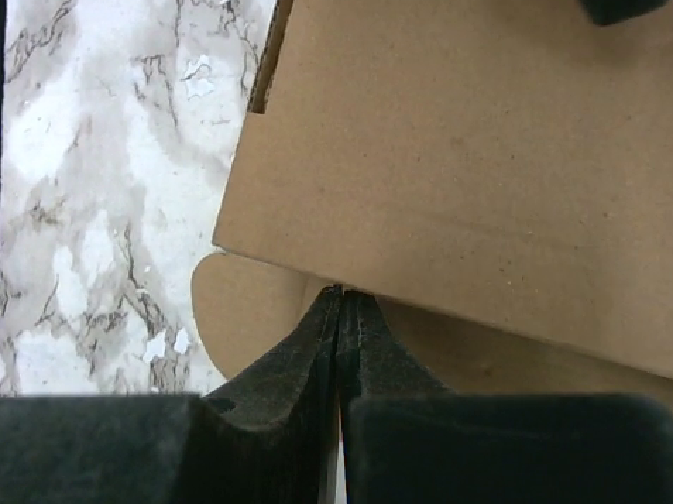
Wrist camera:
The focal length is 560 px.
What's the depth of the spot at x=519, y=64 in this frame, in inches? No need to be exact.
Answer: About 4in from the camera.
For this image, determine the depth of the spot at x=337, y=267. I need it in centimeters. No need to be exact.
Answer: Looks like 12cm.
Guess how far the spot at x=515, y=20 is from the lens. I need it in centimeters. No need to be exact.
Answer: 11cm.
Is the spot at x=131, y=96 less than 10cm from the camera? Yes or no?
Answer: No.
